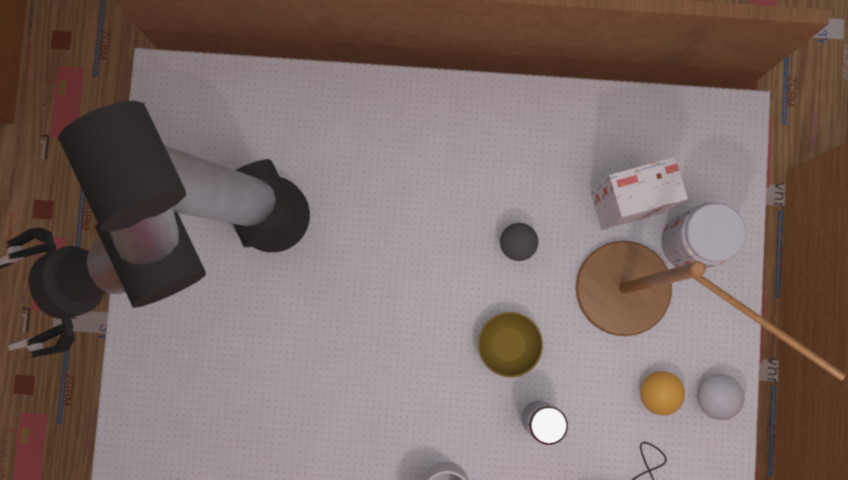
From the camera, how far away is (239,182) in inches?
48.56

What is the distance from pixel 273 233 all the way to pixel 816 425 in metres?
1.181

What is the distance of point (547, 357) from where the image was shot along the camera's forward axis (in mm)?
1540

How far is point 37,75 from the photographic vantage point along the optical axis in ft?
7.548

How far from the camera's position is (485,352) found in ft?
5.007

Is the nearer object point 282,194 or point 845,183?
point 282,194

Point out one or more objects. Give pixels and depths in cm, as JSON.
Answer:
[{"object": "bowl", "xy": [510, 344], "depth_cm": 153.8}, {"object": "can", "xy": [544, 422], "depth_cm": 139.9}]

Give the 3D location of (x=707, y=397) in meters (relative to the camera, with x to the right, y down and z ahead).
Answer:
(0.407, 0.226, 1.478)

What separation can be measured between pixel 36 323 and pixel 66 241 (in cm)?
18.9

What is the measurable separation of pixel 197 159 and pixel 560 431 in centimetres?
62.2

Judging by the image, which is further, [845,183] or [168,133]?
[845,183]

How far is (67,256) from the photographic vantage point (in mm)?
1195

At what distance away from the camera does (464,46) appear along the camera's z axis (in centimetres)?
160.8

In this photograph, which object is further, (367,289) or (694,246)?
(367,289)

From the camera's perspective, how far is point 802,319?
6.908 ft

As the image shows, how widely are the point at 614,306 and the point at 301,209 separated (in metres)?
0.487

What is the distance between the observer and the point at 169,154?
100.9cm

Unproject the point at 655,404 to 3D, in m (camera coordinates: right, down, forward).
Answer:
(0.332, 0.236, 1.477)
